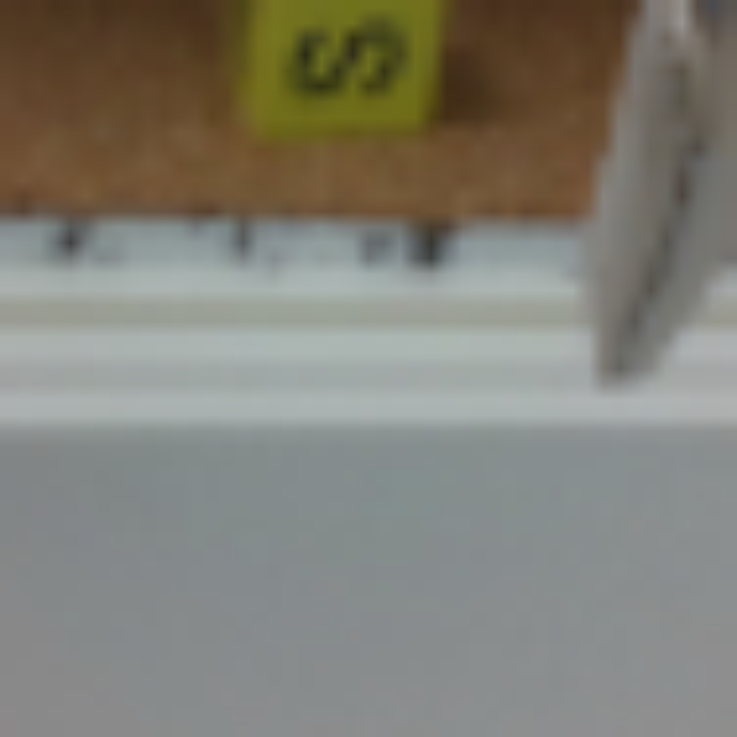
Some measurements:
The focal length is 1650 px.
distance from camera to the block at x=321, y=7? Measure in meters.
Maybe 0.300 meters.

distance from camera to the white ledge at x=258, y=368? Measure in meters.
Maybe 0.276 meters.

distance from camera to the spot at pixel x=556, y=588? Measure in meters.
Maybe 0.294 meters.

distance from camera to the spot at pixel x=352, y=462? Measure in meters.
Maybe 0.275 meters.

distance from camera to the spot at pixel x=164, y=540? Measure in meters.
Maybe 0.276 meters.

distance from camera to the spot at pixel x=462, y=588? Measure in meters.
Maybe 0.291 meters.

